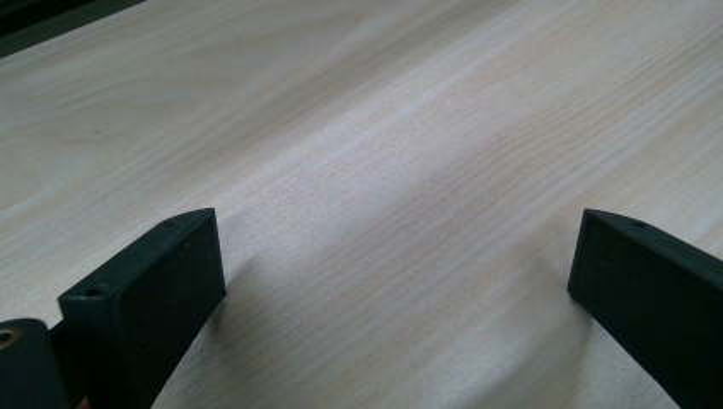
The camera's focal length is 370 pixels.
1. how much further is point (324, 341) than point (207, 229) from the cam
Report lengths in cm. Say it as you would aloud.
Four centimetres.
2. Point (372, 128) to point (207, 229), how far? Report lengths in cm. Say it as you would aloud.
Eleven centimetres.
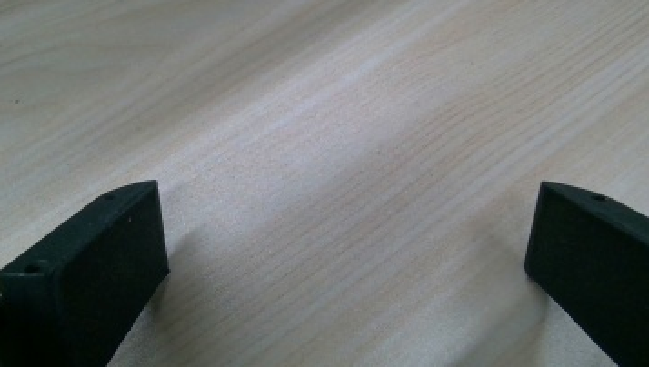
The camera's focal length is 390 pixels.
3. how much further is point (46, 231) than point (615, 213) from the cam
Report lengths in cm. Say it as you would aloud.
Six centimetres.
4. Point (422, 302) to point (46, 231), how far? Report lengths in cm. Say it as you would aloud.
Fourteen centimetres.
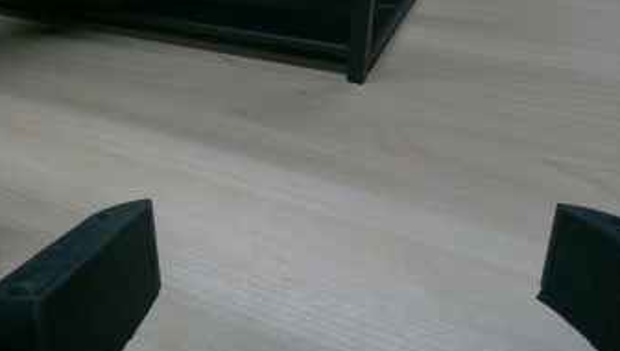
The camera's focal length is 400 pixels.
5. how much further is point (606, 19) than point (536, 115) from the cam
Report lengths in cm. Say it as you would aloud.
Fourteen centimetres.
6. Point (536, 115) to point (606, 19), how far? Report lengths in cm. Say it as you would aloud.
Twenty-four centimetres.
